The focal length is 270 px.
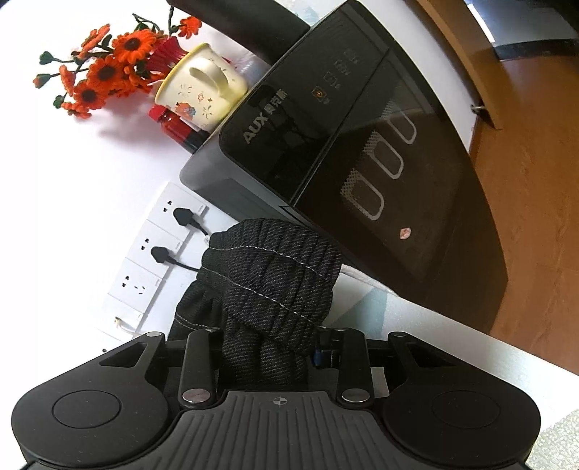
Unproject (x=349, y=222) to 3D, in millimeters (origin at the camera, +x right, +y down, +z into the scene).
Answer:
(79, -30, 284)

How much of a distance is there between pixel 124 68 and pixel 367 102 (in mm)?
350

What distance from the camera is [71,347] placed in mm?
441

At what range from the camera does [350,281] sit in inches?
8.24

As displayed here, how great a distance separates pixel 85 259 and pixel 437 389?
1.894ft

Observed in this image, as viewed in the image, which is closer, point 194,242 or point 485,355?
point 485,355

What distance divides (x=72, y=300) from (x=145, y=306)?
16.9 centimetres

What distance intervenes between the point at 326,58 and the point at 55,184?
53.1cm

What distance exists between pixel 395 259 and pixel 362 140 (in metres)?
0.160

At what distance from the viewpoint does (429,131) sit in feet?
1.106

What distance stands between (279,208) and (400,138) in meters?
0.199

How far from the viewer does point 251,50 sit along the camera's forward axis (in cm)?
29.3

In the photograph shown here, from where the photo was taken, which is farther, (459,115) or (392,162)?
(459,115)

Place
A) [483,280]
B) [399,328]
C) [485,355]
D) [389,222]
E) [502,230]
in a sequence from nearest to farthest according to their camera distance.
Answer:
[485,355] → [399,328] → [389,222] → [483,280] → [502,230]

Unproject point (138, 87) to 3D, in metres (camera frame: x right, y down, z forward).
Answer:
(-0.237, -0.278, 0.352)

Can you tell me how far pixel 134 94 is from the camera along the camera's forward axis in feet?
1.395

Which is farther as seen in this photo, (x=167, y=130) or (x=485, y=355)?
(x=167, y=130)

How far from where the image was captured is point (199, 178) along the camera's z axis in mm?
347

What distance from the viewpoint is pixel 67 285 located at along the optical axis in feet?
1.412

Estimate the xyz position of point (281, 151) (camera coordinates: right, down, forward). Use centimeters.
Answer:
(0.4, -8.9, 23.1)

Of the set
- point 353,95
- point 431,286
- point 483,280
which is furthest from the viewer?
point 483,280

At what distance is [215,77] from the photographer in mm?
237

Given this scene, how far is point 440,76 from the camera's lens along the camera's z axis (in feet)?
2.683
